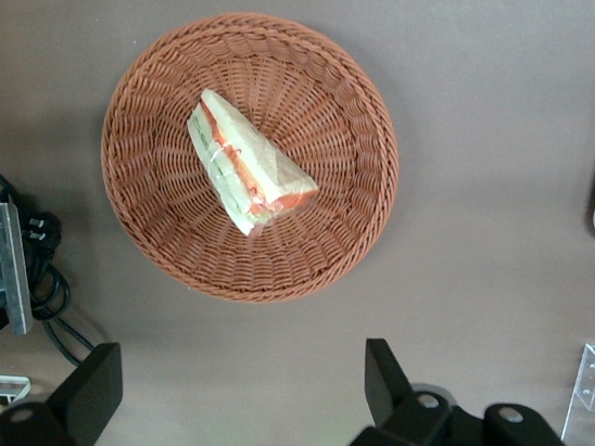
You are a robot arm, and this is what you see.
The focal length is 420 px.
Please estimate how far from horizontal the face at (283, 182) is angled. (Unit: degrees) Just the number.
86

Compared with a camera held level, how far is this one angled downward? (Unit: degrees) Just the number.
67

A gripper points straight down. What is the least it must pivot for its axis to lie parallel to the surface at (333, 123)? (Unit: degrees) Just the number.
80

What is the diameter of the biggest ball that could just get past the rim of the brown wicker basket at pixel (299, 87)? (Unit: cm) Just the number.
27.5

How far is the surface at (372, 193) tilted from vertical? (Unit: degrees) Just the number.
26

